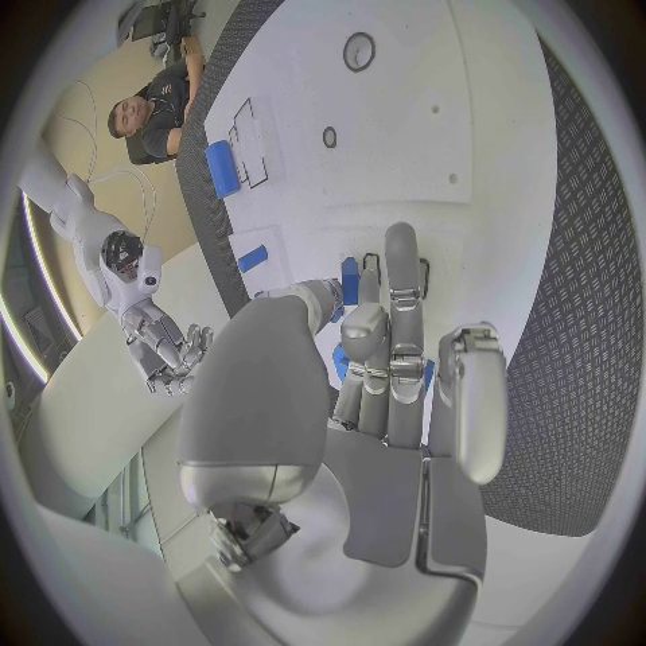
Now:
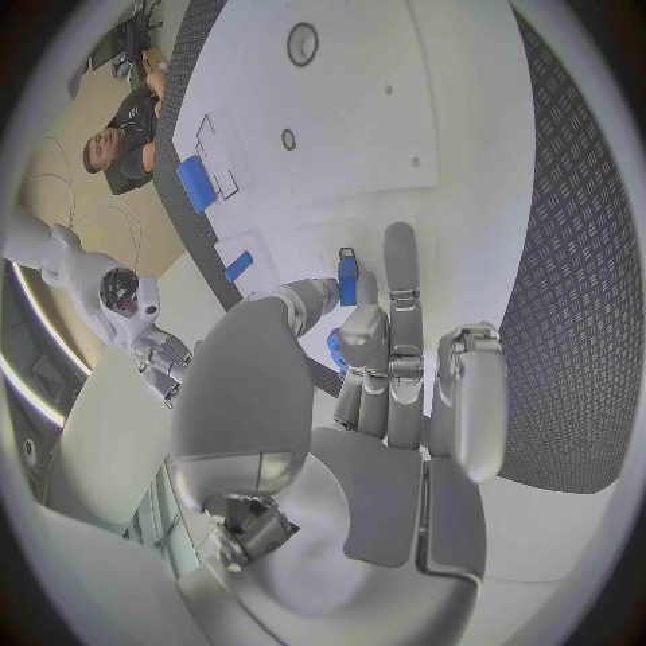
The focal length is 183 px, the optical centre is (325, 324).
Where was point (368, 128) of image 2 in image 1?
[410, 140]
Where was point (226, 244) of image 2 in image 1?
[242, 236]
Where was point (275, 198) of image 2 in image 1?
[303, 194]
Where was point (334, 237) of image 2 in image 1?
[359, 241]
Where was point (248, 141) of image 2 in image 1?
[285, 134]
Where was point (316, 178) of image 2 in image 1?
[352, 179]
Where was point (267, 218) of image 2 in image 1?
[290, 214]
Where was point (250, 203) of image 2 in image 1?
[276, 197]
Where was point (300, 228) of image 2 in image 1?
[325, 228]
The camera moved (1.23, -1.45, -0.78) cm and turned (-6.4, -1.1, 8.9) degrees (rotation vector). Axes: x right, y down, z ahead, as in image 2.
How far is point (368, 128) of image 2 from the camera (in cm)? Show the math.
Match in image 1: (410, 140)
Lens distortion: too large to triangulate
Depth ≈ 7.0 cm
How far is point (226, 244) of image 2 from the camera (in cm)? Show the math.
Match in image 1: (242, 236)
Lens distortion: too large to triangulate
Depth ≈ 22.8 cm
